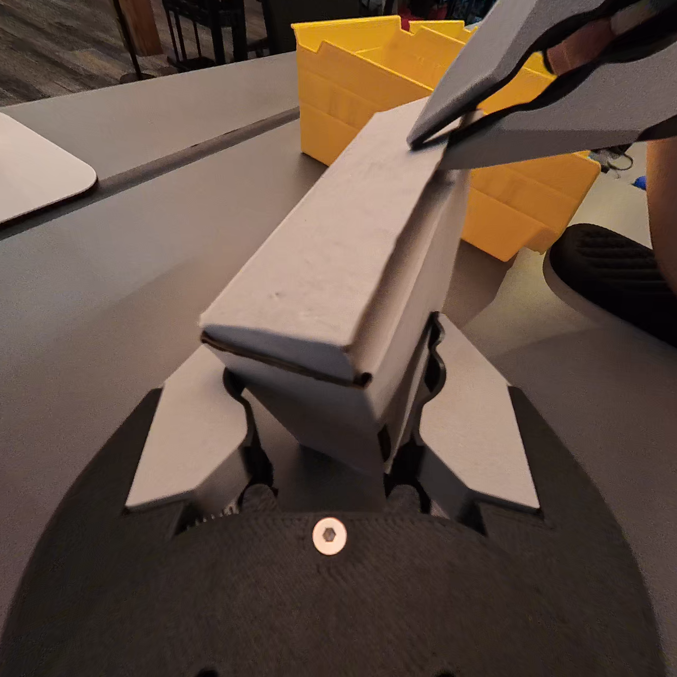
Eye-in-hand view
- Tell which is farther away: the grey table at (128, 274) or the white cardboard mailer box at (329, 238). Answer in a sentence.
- For the grey table at (128, 274) versus the white cardboard mailer box at (329, 238), the deeper object is the grey table.
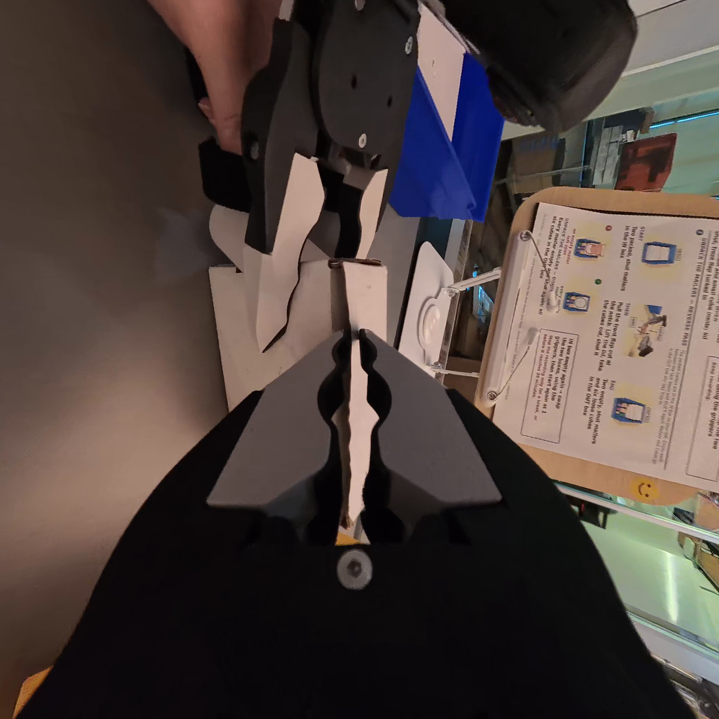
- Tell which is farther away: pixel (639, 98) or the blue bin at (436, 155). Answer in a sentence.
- For pixel (639, 98) versus the blue bin at (436, 155), the deeper object is pixel (639, 98).
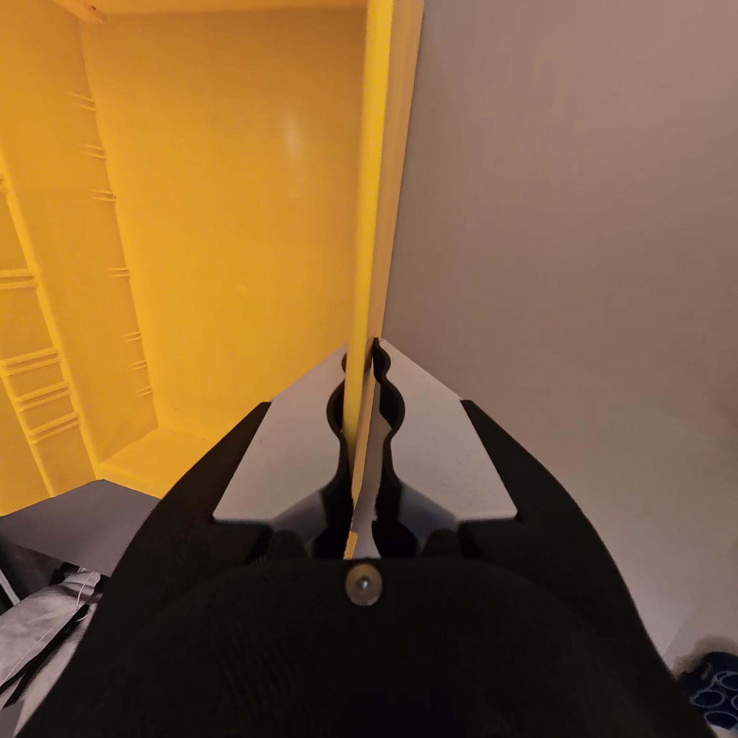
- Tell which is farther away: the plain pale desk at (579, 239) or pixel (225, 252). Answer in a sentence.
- For the plain pale desk at (579, 239) versus pixel (225, 252), the deeper object is pixel (225, 252).
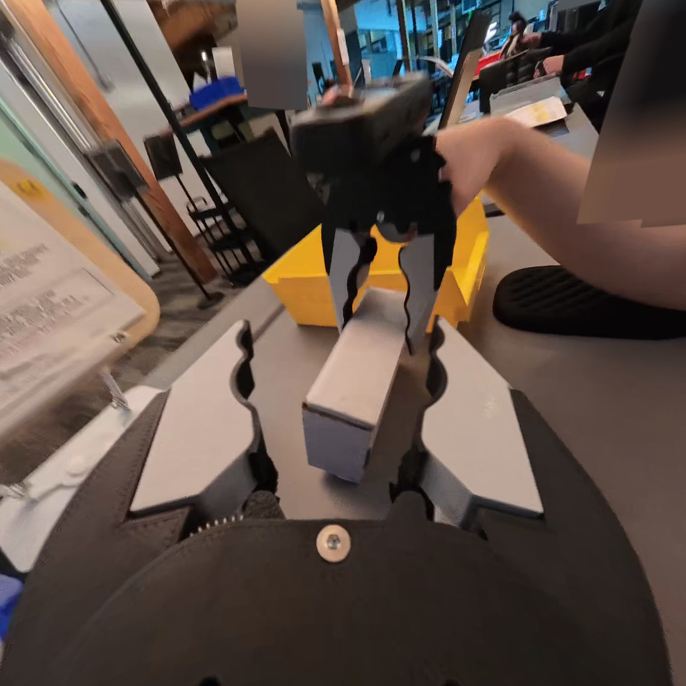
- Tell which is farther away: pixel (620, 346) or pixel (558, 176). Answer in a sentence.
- For pixel (620, 346) versus pixel (558, 176), the deeper object is pixel (620, 346).
